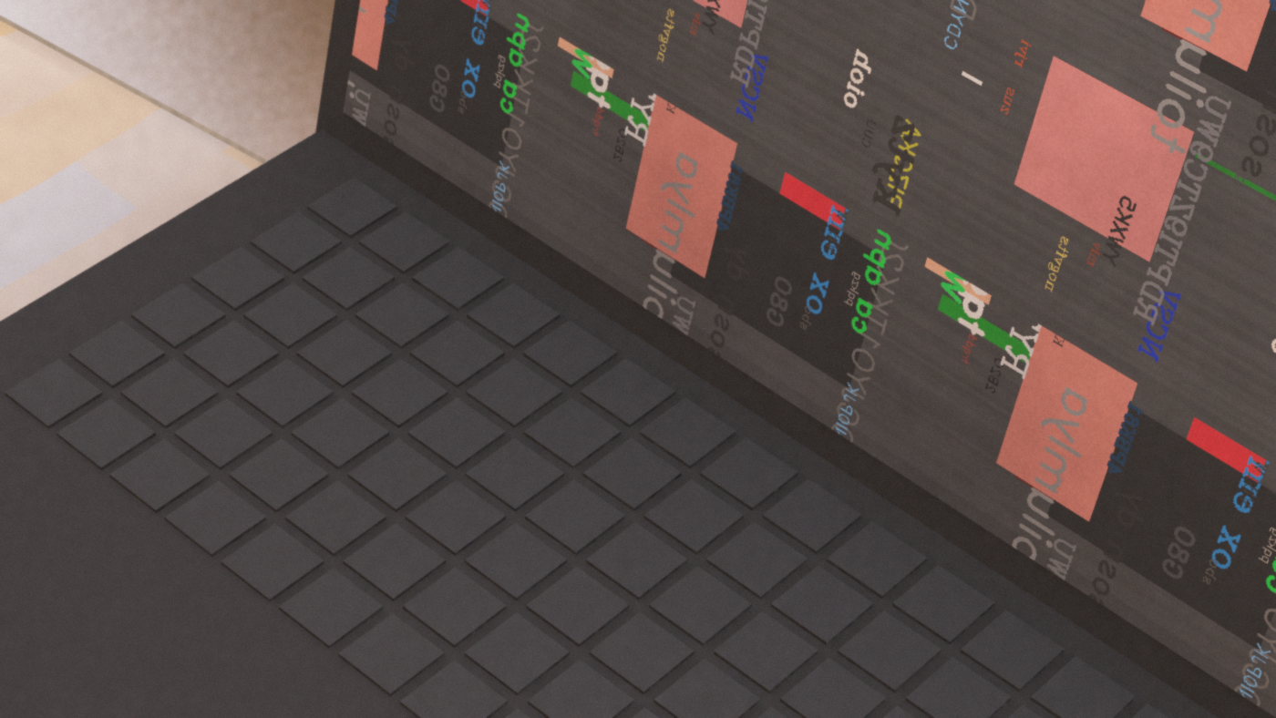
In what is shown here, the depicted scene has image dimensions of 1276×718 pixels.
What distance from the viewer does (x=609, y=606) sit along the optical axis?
62.2cm

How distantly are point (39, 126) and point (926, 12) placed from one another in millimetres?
273

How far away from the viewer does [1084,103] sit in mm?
579

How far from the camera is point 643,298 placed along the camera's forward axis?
0.681 m

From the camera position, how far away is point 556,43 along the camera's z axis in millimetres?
673

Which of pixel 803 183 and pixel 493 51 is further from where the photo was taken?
pixel 493 51

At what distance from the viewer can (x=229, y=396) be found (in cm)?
66.7

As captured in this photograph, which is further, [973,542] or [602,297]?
[602,297]

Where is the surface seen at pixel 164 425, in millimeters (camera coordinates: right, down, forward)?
(-109, 15, 658)

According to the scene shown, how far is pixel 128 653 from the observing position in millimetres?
609

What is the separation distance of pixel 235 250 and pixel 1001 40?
0.697 ft

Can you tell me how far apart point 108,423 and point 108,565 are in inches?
1.72

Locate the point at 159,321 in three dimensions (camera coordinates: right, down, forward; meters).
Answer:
(-0.115, -0.009, 0.683)

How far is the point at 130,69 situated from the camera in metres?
0.775

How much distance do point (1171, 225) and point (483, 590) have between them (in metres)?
0.169

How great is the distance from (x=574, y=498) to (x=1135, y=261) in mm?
142

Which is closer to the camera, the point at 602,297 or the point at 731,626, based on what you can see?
the point at 731,626

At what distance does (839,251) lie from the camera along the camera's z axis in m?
0.635

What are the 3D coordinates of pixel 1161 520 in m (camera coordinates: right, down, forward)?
(0.110, 0.034, 0.600)

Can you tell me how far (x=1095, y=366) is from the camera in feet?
1.963

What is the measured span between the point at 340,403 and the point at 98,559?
7.1cm
